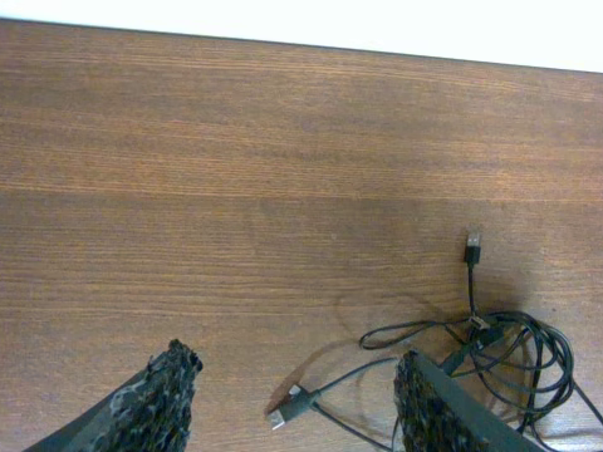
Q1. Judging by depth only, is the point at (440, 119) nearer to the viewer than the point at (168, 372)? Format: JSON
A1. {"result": false}

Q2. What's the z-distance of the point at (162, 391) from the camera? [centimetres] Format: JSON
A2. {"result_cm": 7.2}

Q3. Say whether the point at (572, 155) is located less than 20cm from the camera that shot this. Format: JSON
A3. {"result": false}

